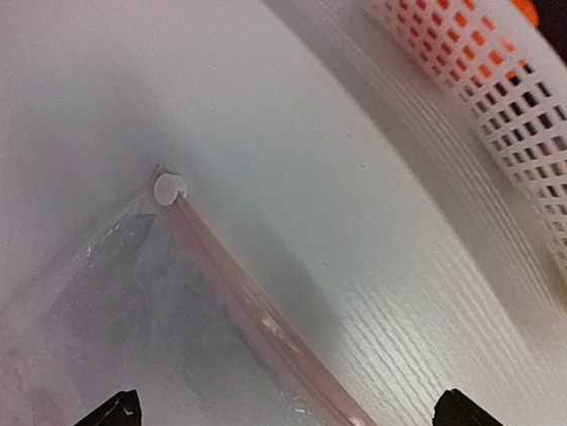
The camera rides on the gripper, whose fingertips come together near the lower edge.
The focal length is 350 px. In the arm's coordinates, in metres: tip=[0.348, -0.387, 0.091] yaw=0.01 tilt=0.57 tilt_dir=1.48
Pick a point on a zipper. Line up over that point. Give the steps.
Zipper: pixel (267, 326)
Spot straight below the gripper: (278, 359)
Offset right in the image ≈ -0.006 m
Offset up in the image ≈ 0.017 m
Image right, in the arm's axes = (cos(yaw), sin(yaw)) = (cos(0.01), sin(0.01)) = (1.000, 0.010)
Image up, in the arm's axes = (-sin(yaw), cos(yaw)) = (-0.010, 1.000)
Move = offset right · image right + offset up · image up = -0.006 · (1.000, 0.010) + 0.017 · (-0.010, 1.000) = (-0.006, 0.017) m
Goal = tip + move = (0.348, -0.387) + (-0.006, 0.017) = (0.342, -0.370) m
Length of the move = √((-0.006)² + 0.017²) = 0.018 m
Lined up already (within 0.02 m)? 0.018 < 0.02, so yes
